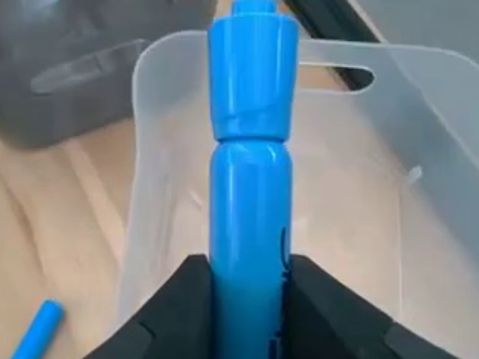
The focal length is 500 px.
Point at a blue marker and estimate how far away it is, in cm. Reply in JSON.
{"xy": [250, 161], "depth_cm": 9.7}
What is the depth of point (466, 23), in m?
1.297
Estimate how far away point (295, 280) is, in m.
0.092
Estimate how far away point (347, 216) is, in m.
0.257
